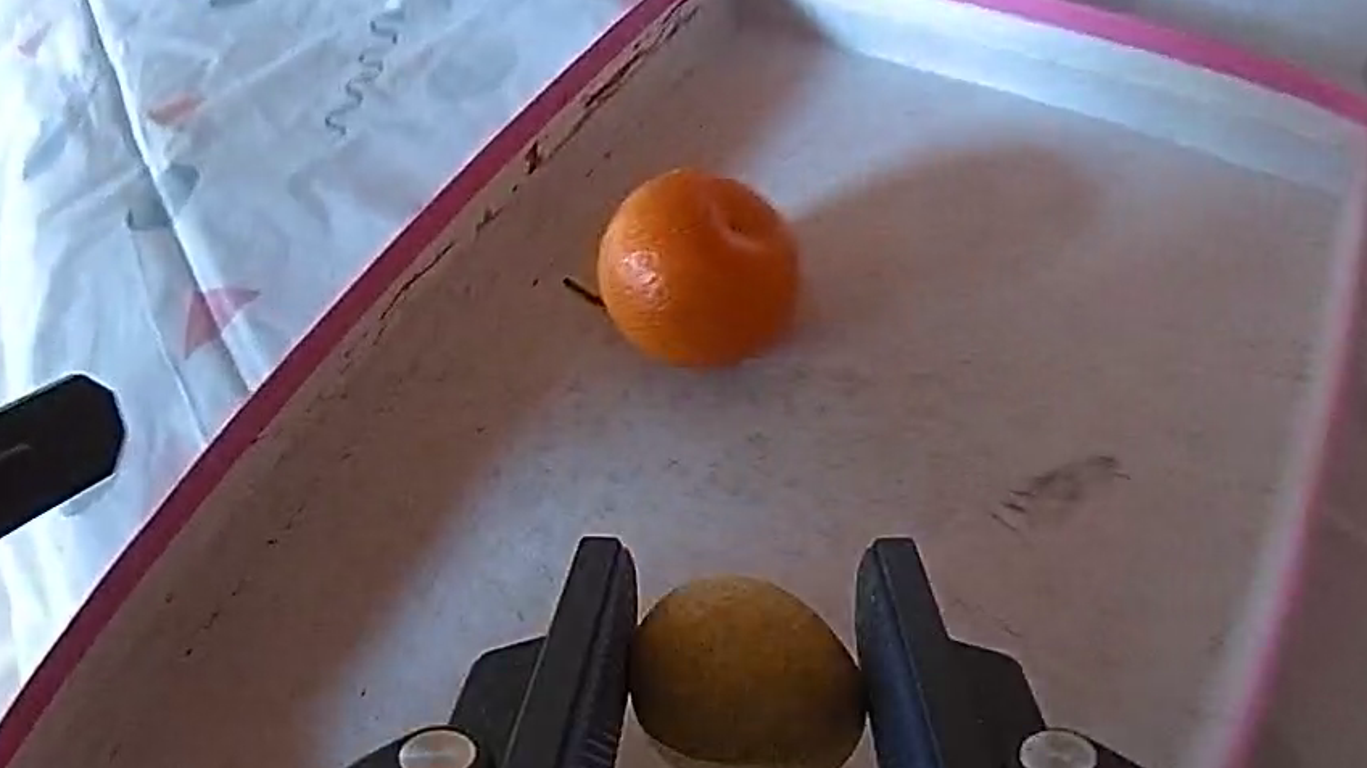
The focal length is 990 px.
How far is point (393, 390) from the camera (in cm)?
21.2
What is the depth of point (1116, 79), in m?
0.231
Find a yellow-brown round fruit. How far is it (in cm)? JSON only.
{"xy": [751, 686], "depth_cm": 10.3}
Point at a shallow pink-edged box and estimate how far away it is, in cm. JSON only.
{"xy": [509, 179], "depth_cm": 22.8}
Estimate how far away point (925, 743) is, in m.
0.081
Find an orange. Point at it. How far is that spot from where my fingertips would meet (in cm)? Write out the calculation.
Where the fingertips would meet: at (751, 573), depth ≈ 12.9 cm
Orange: at (697, 268), depth ≈ 18.4 cm
Forward = object depth - fingertip depth = 18.4 - 12.9 = 5.5 cm
Right of the fingertips ≈ -0.9 cm
Down from the fingertips ≈ -4.3 cm
Total distance = √(forward² + right² + down²) = √(5.5² + (-0.9)² + (-4.3)²) = 7.0 cm
